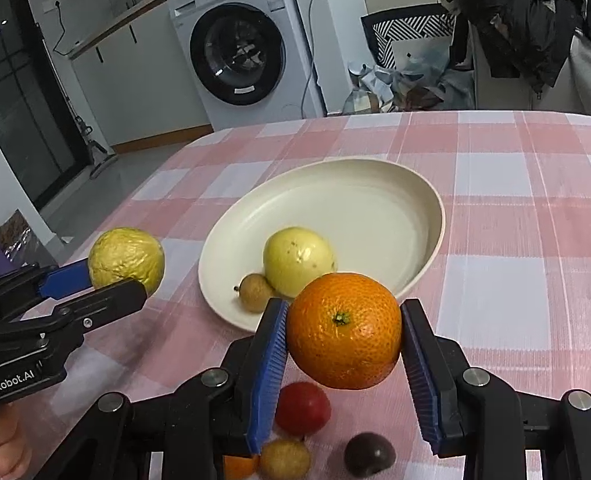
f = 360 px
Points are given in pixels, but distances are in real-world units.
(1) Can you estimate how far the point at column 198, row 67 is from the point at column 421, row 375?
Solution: 187.0 centimetres
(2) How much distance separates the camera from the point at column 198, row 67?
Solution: 162.2 centimetres
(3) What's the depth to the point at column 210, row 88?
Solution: 167.8 centimetres
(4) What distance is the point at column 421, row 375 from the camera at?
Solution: 7.9 centimetres
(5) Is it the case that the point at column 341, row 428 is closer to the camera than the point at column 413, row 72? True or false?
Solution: true
